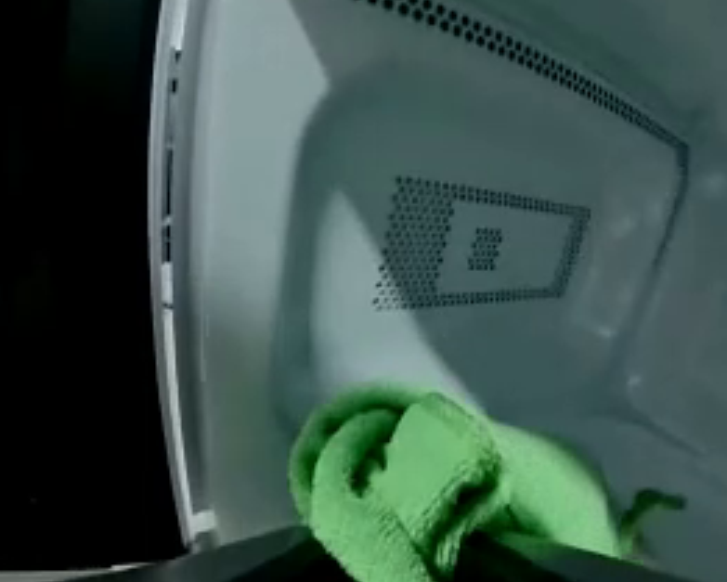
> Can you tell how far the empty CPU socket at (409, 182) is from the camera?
I don't see the empty CPU socket anywhere in the frame.
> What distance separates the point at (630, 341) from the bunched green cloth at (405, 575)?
They're about 24.2 cm apart.
